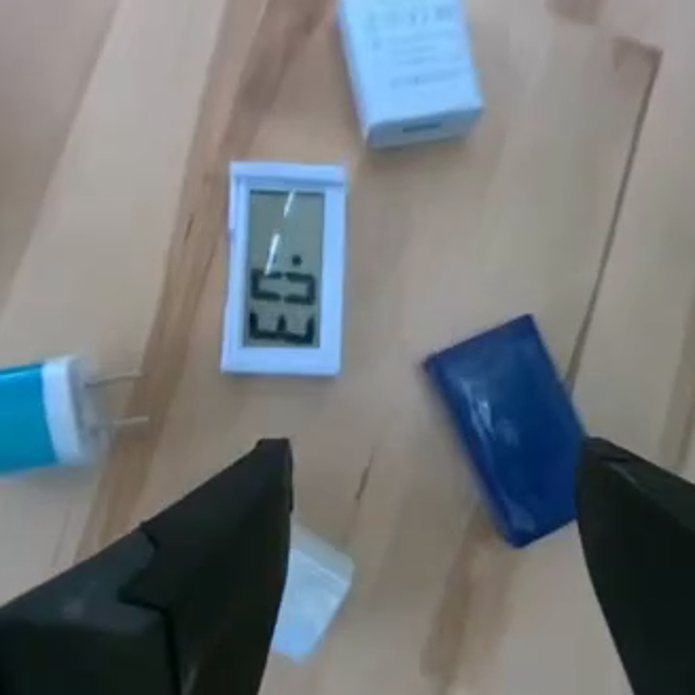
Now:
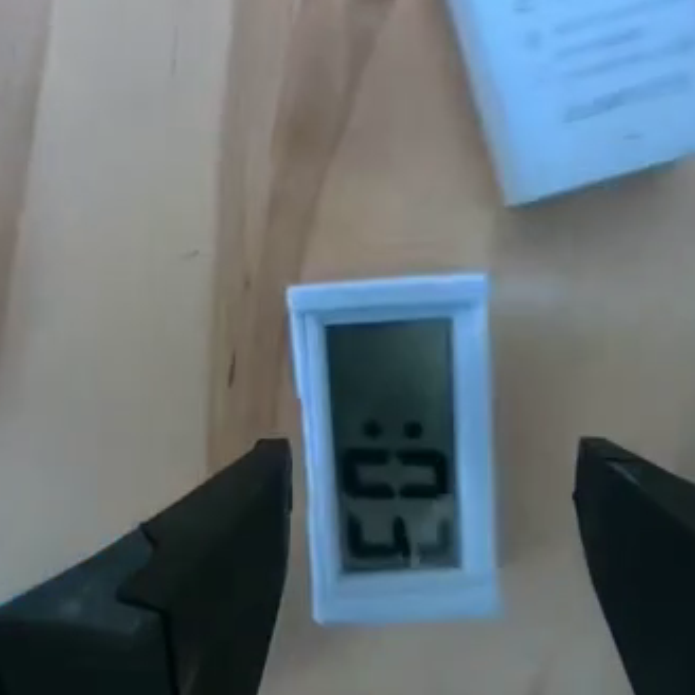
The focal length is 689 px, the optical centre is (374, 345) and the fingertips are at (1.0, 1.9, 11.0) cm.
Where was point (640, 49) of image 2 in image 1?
[435, 55]
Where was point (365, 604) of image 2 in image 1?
[255, 363]
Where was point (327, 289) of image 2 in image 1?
[254, 165]
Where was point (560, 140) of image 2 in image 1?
[388, 94]
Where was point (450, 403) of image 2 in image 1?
[320, 246]
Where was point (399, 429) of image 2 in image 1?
[288, 259]
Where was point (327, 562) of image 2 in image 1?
[234, 336]
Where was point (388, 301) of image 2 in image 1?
[289, 177]
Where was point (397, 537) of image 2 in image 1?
[280, 326]
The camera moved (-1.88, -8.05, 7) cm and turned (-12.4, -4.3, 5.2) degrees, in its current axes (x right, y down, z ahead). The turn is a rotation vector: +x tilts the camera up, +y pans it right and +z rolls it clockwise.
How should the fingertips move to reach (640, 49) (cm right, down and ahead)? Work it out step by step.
Same point in image 1: (435, 55)
Lens distortion: small
Without the rotation = (435, 55) rotated by (12.4, 4.3, -5.2) degrees = (461, -153)
Parallax in y = -153 − 49 = -202 px
Pixels from centre = -153 − 345 = -498 px
Depth = (focal length × move down − pixels from centre × move ahead) / parallax = (689 × (-8.05) − (-498) × 7) / (-202) = (-5546.45 − (-3486)) / (-202) = -2060.45 / (-202) = 10.2 cm
Right of the camera = (x − centre x) × depth / focal length = (640 − 374) × 10.2 / 689 = 3.9 cm
Down from the camera = (y − centre y) × depth / focal length = (49 − 345) × 10.2 / 689 = -4.4 cm
Offset = (right, down, depth) − fingertips = (3.9, -4.4, 10.2) − (1.0, 1.9, 11.0) = (2.9, -6.3, -0.8) cm
Between the fingers? no
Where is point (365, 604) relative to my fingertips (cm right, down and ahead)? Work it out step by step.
Same point in image 1: (255, 363)
Lens distortion: small
Without the rotation = (255, 363) rotated by (12.4, 4.3, -5.2) degrees = (302, 222)
Parallax in y = 222 − 604 = -382 px
Pixels from centre = 222 − 345 = -123 px
Depth = (focal length × move down − pixels from centre × move ahead) / parallax = (689 × (-8.05) − (-123) × 7) / (-382) = (-5546.45 − (-861)) / (-382) = -4685.45 / (-382) = 12.3 cm
Right of the camera = (x − centre x) × depth / focal length = (365 − 374) × 12.3 / 689 = -0.2 cm
Down from the camera = (y − centre y) × depth / focal length = (604 − 345) × 12.3 / 689 = 4.6 cm
Offset = (right, down, depth) − fingertips = (-0.2, 4.6, 12.3) − (1.0, 1.9, 11.0) = (-1.2, 2.7, 1.3) cm
Between the fingers? no
